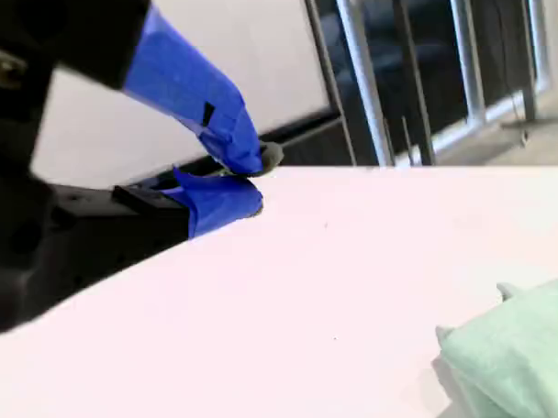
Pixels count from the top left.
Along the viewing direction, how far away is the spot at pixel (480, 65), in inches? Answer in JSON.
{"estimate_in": 68.5}
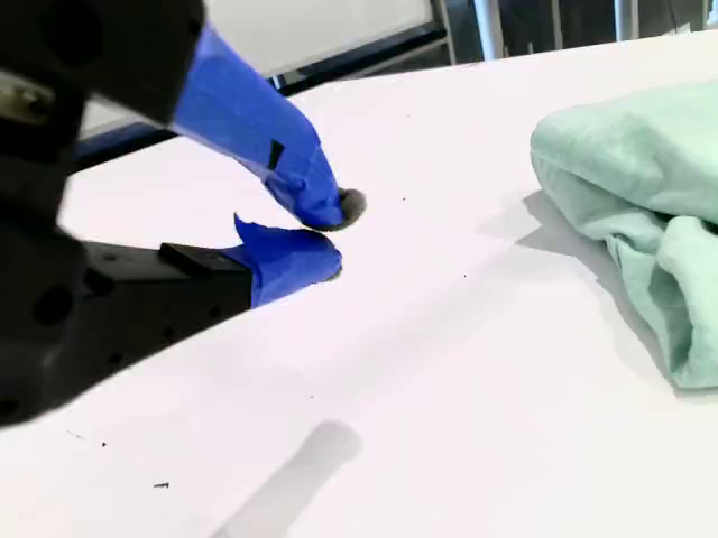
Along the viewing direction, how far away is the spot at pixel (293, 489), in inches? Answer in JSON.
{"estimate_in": 4.8}
